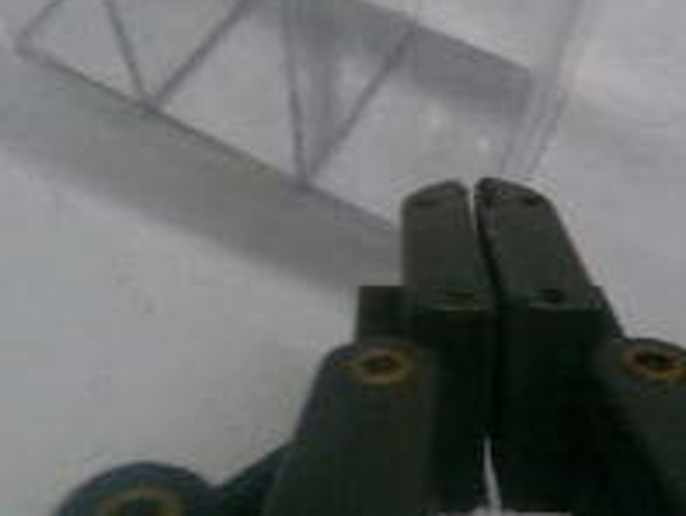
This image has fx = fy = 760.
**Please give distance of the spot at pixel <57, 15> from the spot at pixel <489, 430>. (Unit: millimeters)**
about 164 millimeters

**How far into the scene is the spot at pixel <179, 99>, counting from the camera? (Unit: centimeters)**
about 18.4 centimeters

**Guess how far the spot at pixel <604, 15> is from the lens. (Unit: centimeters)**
about 19.8 centimeters

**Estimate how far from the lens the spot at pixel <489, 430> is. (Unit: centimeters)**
about 8.1 centimeters

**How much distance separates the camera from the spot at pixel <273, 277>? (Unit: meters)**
about 0.163 meters

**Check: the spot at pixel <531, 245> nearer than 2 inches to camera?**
no

